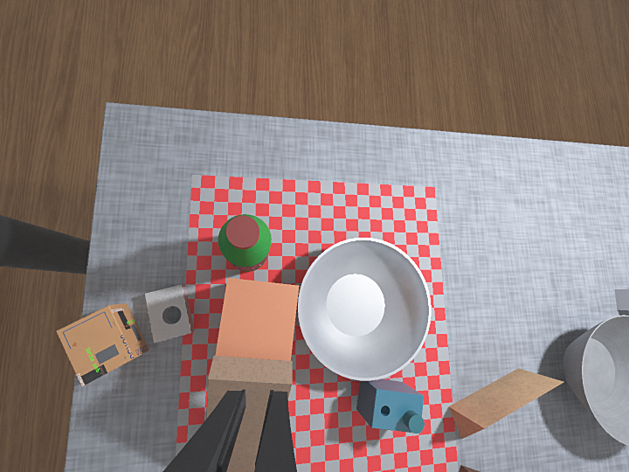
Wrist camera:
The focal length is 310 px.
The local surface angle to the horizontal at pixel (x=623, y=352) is 55°.
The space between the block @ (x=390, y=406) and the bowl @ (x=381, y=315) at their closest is 0.8 cm.
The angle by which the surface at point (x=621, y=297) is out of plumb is 0°.
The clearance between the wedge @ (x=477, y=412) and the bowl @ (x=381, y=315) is 11.0 cm.
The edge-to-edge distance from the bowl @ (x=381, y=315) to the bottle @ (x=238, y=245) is 5.3 cm.
